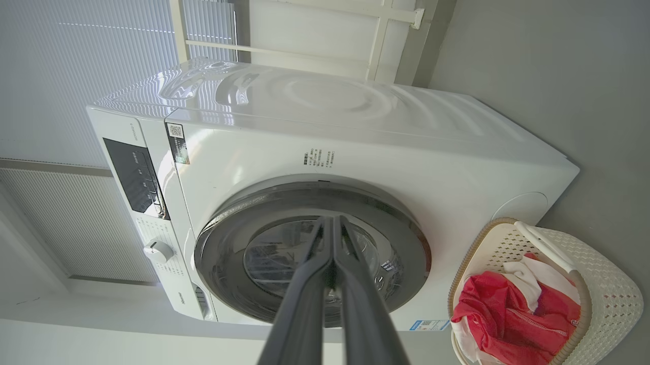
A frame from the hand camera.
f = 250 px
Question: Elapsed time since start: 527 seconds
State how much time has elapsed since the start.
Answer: 527 seconds have elapsed since the start.

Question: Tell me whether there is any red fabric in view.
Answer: Yes, there is.

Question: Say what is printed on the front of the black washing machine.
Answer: The washing machine is white, not black; its printed text is too small to read.

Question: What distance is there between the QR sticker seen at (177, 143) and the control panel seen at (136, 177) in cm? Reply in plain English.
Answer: The 3D distance between the QR sticker seen at (177, 143) and the control panel seen at (136, 177) comes to 12.0 centimetres.

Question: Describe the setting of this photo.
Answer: It looks like an indoor laundry area with a plain grey floor and window blinds.

